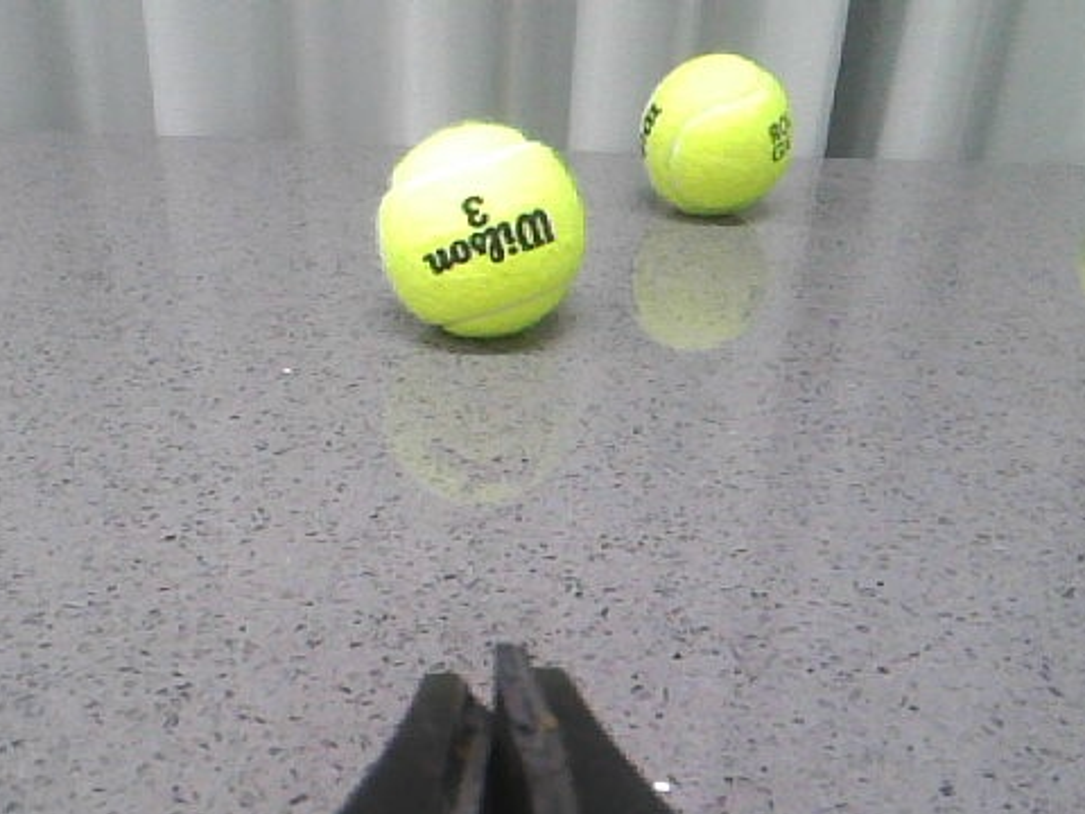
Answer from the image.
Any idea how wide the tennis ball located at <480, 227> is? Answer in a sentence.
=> The tennis ball located at <480, 227> is approximately 66 mm in width.
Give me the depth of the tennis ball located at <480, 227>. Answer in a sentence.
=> The tennis ball located at <480, 227> sits 343 mm from the camera.
